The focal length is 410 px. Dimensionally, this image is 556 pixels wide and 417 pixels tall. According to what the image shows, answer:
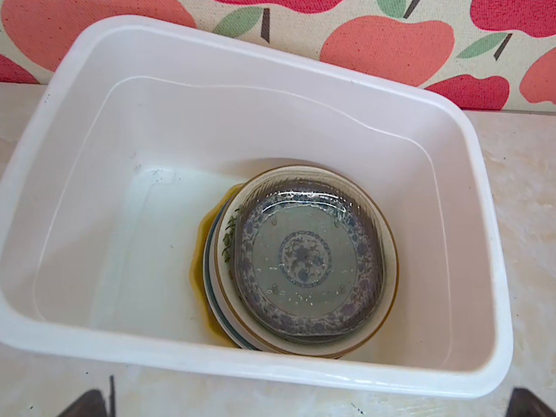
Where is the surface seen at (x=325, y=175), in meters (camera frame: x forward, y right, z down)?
(0.421, 0.051, -0.034)

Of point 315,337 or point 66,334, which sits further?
point 315,337

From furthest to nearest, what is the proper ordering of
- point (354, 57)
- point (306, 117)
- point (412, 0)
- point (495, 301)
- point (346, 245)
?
point (354, 57) → point (412, 0) → point (346, 245) → point (306, 117) → point (495, 301)

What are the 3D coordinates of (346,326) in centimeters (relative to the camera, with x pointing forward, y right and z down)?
(37.0, 6.3, 9.8)

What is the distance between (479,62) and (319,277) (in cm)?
39.4

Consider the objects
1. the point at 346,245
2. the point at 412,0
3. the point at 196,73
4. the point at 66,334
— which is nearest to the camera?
the point at 66,334

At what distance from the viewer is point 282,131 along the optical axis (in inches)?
15.71

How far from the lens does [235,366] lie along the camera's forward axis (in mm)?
229

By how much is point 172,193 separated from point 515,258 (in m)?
0.44

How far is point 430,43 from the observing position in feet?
1.67

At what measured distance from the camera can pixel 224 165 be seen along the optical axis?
45.4cm

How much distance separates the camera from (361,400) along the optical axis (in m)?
0.41

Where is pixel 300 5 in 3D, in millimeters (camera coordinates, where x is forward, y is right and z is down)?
(437, 26, -213)

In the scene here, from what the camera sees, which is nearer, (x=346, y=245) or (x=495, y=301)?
(x=495, y=301)

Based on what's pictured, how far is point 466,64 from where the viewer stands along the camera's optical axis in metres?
0.55

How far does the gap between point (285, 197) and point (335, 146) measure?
71mm

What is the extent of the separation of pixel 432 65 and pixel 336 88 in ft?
0.90

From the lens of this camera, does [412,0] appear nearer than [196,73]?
No

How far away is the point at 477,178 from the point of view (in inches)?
12.52

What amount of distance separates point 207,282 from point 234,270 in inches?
1.05

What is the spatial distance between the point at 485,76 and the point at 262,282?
18.06 inches

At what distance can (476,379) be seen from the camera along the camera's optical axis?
0.822 ft

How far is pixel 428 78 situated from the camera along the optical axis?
568mm
